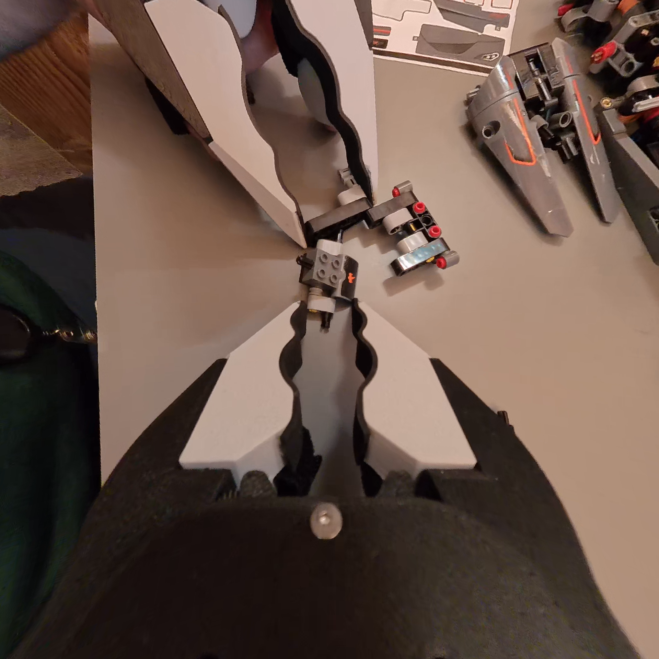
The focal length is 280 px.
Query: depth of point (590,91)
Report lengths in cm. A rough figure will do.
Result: ~18 cm
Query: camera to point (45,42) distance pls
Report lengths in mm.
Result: ~357 mm
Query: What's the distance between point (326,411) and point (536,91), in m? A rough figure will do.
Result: ~0.21 m
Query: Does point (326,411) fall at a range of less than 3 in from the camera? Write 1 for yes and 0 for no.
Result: 0
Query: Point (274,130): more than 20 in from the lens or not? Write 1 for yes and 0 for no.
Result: 0
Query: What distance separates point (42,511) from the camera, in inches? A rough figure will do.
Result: ~5 in
